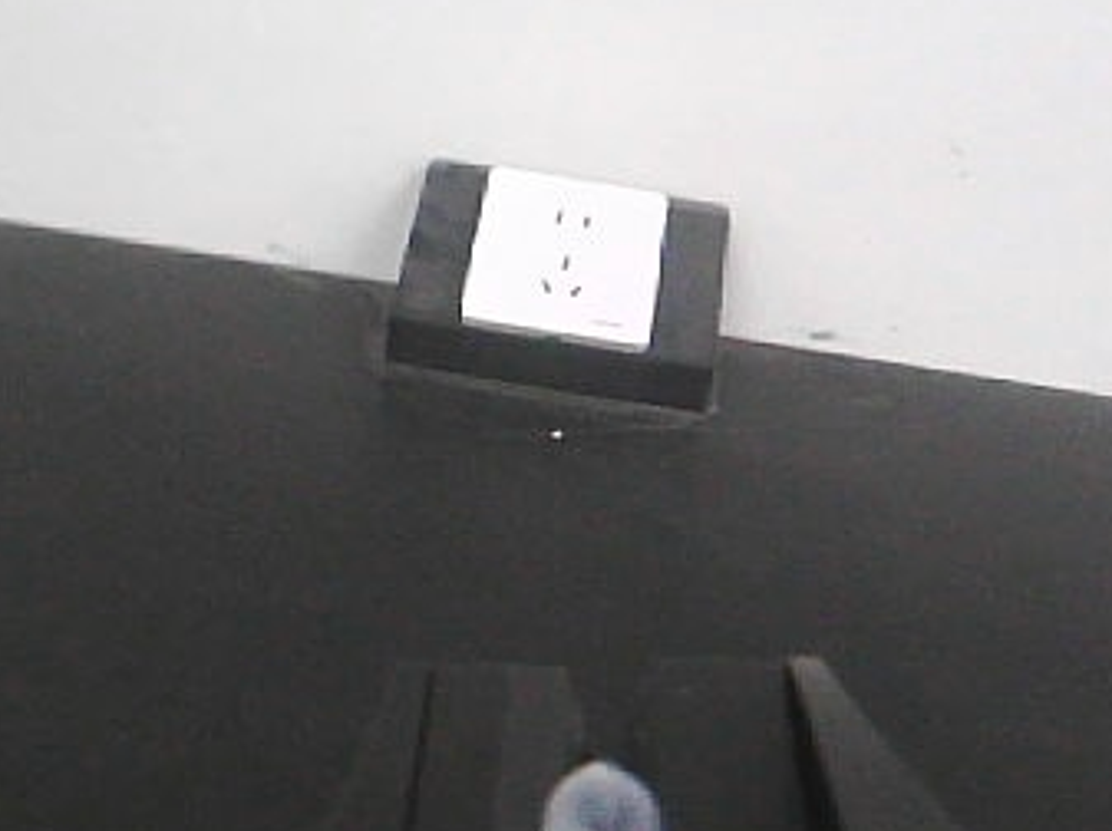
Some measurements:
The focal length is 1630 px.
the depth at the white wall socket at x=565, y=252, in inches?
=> ~29.4 inches
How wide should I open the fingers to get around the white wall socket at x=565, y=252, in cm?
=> ~8.6 centimetres
